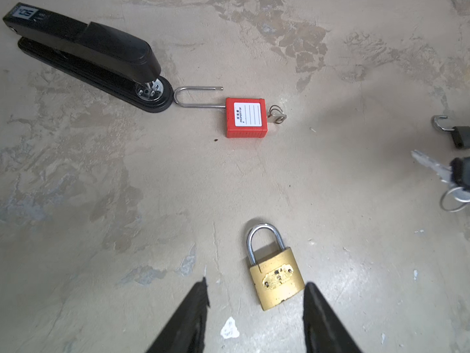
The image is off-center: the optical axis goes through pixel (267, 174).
Give the coordinates of the black stapler relative to where the fingertips meet when the gripper is closed, in cm, camera axes x right, y down, z forward.
=> (-13.6, -14.5, 9.6)
